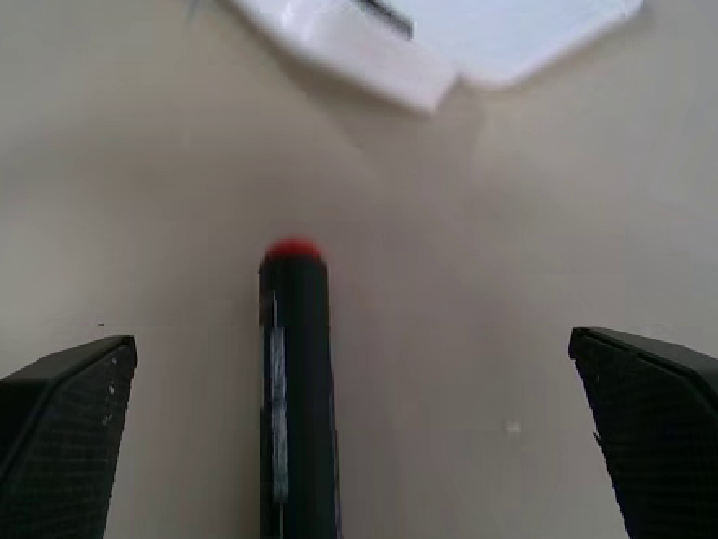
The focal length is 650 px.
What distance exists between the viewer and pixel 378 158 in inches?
8.09

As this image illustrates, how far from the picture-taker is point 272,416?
0.476 ft

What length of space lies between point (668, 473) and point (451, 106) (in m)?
0.162

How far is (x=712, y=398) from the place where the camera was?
2.86 inches

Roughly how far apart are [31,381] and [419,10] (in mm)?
216

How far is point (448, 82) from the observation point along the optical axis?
8.89 inches

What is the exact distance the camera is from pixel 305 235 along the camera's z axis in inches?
7.37

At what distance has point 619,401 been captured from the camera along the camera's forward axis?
0.091 m

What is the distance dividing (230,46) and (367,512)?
6.52 inches

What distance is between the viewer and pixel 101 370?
0.276 feet

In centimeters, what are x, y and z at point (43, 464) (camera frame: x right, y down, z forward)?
(-3.3, 2.1, 6.4)

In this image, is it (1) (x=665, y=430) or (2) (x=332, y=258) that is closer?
(1) (x=665, y=430)

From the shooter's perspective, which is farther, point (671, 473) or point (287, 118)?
point (287, 118)

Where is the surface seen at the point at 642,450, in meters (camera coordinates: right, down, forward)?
(0.036, 0.023, 0.085)

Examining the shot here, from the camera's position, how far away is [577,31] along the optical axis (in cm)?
24.6

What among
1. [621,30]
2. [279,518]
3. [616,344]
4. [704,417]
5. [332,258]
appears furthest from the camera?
[621,30]

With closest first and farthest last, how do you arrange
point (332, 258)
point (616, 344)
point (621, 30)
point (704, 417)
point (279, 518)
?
point (704, 417) < point (616, 344) < point (279, 518) < point (332, 258) < point (621, 30)

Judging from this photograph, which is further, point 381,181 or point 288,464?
point 381,181

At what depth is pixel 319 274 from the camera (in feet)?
0.547

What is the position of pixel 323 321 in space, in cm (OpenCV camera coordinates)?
(-0.9, 1.3, 16.0)

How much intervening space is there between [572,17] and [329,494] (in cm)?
20.0

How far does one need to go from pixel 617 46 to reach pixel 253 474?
198 millimetres
